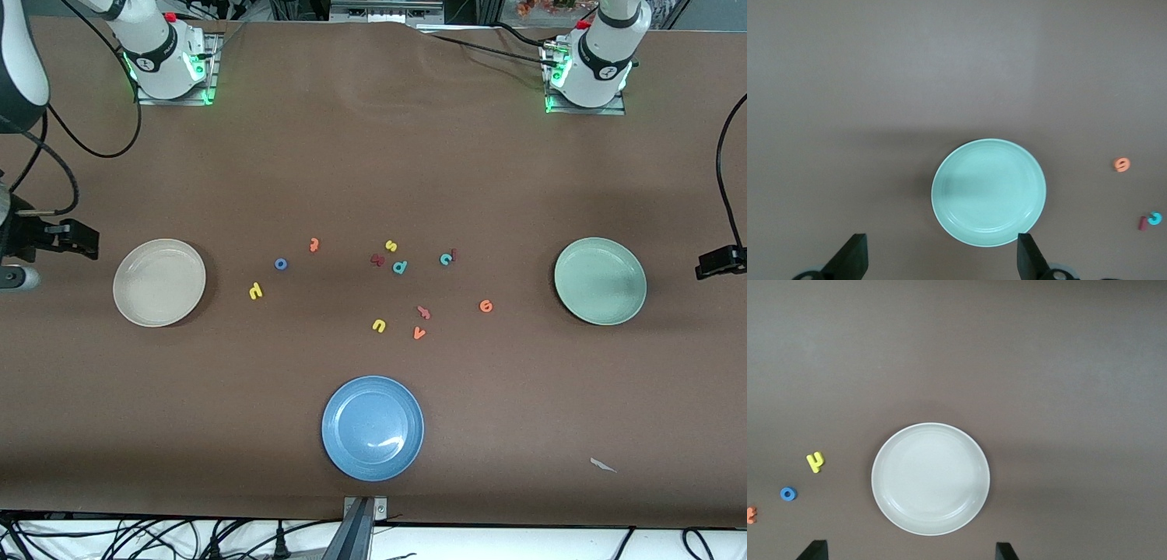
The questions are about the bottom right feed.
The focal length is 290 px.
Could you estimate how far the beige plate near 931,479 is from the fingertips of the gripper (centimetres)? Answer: about 33.6 cm
